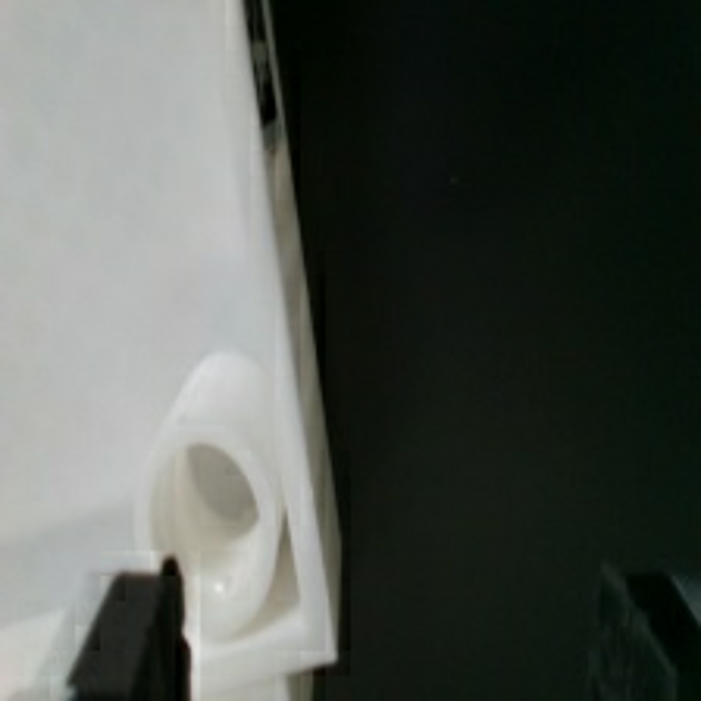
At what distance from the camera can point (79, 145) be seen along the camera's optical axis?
0.12 meters

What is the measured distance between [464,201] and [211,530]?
0.08 metres

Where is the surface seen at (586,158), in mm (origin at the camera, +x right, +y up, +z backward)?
(58, 26, -124)

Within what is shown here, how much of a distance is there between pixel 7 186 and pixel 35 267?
1.3 centimetres

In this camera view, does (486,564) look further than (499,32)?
Yes

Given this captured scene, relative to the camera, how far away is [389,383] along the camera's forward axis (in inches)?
5.39

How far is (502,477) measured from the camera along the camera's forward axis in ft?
0.47

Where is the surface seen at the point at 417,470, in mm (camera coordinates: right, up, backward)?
(18, -20, -142)

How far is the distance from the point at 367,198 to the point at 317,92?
0.02m

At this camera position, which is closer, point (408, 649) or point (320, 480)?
point (320, 480)

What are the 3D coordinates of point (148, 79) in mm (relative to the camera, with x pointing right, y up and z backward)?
(-49, 36, -118)

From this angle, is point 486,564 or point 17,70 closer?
point 17,70

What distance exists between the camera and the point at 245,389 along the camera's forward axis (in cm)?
12.5

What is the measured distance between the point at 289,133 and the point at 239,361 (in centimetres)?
3.6

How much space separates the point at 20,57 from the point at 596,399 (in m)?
0.15

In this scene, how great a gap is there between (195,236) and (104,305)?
0.03 m

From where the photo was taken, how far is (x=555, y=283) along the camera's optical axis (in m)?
0.13

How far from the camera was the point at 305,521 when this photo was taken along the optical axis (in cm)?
11.0

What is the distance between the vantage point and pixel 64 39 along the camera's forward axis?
4.60 inches

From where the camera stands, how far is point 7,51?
11.7cm

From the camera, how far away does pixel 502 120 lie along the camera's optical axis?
0.12 metres
